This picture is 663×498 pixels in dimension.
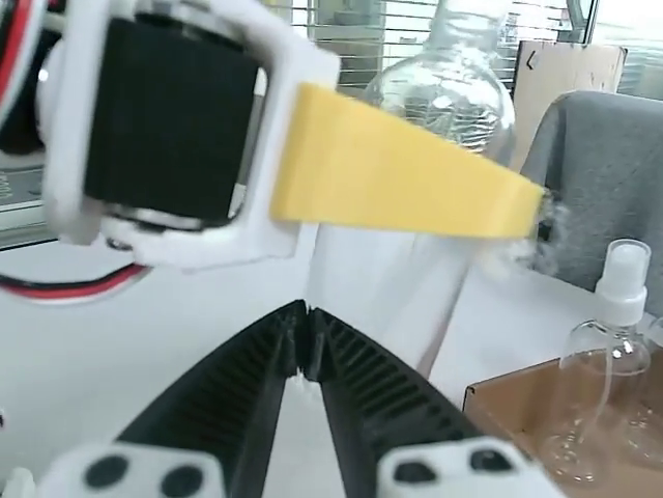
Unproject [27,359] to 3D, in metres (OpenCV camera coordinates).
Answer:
(-0.228, 0.080, 0.338)

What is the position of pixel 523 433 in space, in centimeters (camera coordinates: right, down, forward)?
(11.3, 11.5, 29.3)

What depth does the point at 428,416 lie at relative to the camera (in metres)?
0.091

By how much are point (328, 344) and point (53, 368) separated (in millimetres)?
301

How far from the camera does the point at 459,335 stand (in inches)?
14.73

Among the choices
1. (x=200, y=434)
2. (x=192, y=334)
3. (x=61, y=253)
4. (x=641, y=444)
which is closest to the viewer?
(x=200, y=434)

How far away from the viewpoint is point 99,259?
48.4cm

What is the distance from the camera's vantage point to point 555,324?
1.283ft

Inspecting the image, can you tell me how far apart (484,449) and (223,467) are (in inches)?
1.72

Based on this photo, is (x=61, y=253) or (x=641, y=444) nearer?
(x=641, y=444)

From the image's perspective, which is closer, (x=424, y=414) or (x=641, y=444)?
(x=424, y=414)

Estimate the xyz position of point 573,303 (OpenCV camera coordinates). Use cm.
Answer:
(20.9, 4.9, 42.4)

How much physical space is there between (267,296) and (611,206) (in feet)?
1.107

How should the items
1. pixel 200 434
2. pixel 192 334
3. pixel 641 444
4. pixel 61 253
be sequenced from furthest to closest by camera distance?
pixel 61 253
pixel 192 334
pixel 641 444
pixel 200 434

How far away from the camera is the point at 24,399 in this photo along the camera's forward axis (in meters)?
0.304

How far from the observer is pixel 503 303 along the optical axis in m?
0.416

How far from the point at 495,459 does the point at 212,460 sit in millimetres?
46

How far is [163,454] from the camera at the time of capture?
0.074 m

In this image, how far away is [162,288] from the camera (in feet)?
1.404

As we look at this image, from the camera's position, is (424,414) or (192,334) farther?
(192,334)

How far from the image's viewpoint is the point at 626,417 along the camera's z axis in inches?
11.40

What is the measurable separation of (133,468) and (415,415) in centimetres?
5.0

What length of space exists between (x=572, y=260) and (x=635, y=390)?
227 mm
